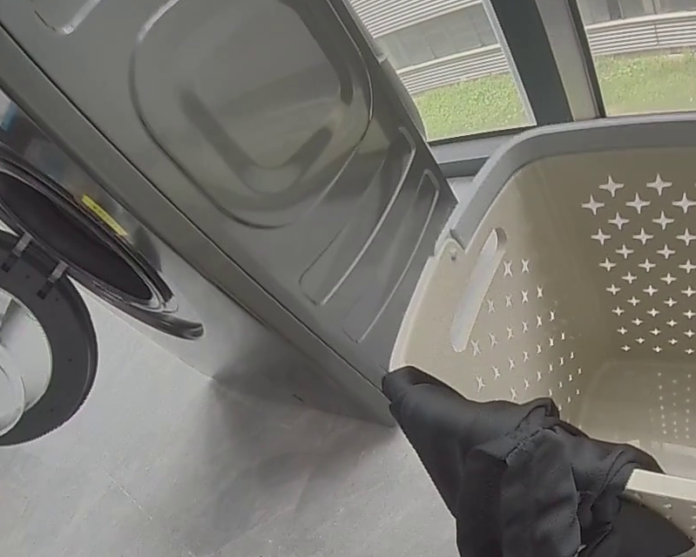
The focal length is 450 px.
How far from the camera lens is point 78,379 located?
33.01 inches

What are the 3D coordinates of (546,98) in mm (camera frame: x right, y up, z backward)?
(299, 296, -652)

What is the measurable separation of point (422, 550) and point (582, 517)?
410mm

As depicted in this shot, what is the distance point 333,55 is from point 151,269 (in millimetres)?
334

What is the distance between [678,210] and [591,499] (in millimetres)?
265

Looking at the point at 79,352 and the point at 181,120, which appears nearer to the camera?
the point at 181,120

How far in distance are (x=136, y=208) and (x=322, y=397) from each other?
0.380 m

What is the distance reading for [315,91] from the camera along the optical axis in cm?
53.2

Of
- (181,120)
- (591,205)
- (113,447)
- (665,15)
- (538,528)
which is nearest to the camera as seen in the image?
(538,528)

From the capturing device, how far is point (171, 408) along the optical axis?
3.623ft

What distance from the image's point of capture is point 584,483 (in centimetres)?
17.9

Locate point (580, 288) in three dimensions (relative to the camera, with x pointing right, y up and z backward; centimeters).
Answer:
(24.2, -0.7, -43.4)

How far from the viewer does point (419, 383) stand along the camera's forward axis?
253mm

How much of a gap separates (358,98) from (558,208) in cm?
32.1

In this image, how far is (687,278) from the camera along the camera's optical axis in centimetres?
35.6

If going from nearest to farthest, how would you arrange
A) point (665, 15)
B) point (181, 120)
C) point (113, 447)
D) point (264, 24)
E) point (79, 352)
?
1. point (181, 120)
2. point (264, 24)
3. point (665, 15)
4. point (79, 352)
5. point (113, 447)

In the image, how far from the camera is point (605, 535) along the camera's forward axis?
0.200 meters

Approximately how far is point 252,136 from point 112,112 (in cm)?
14.3

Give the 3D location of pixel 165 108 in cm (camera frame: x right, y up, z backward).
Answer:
(-17.0, 15.5, -40.8)

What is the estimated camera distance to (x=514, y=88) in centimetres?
80.0

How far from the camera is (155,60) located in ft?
1.305

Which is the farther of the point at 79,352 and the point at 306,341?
the point at 79,352
